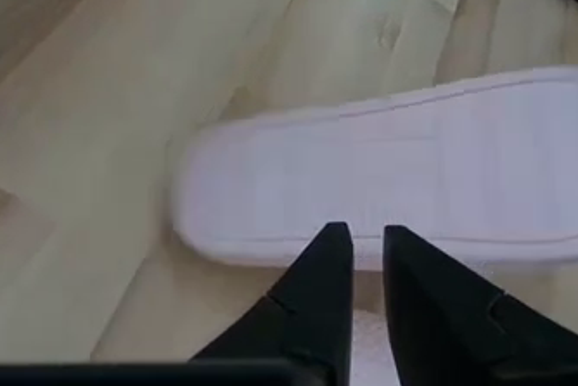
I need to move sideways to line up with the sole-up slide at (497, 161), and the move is 81 millimeters to the right.
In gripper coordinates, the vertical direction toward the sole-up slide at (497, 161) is down.
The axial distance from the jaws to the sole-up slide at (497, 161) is 168 millimeters.
